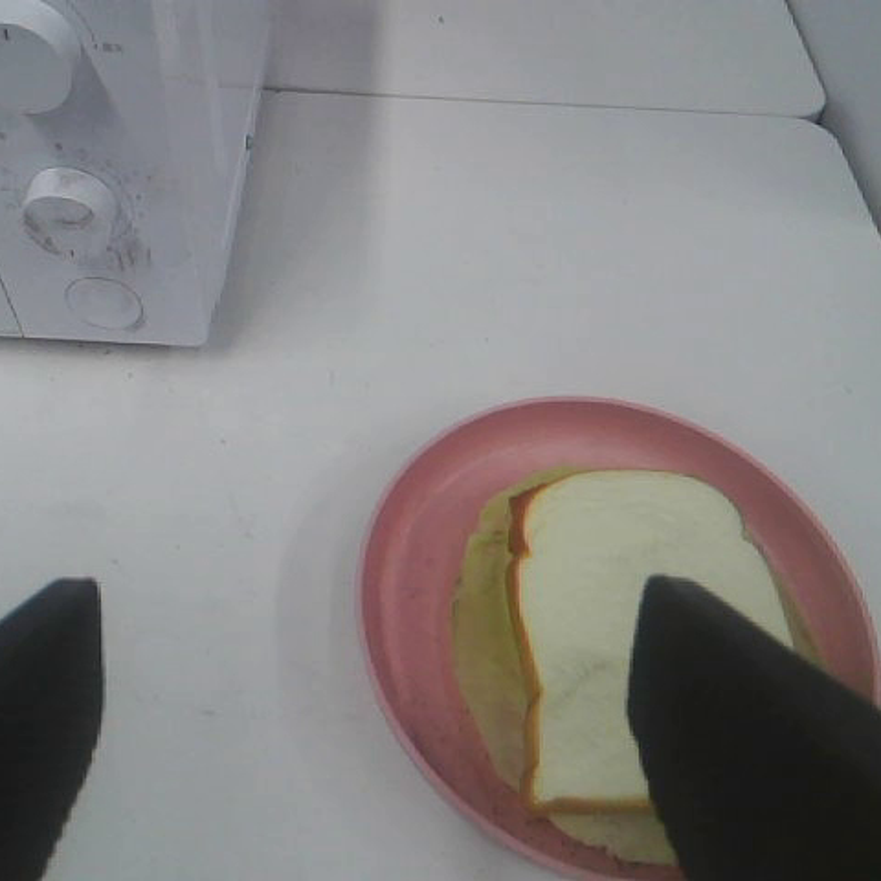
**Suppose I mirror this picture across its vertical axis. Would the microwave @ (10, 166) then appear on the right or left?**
Right.

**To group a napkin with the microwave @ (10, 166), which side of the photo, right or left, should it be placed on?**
Left.

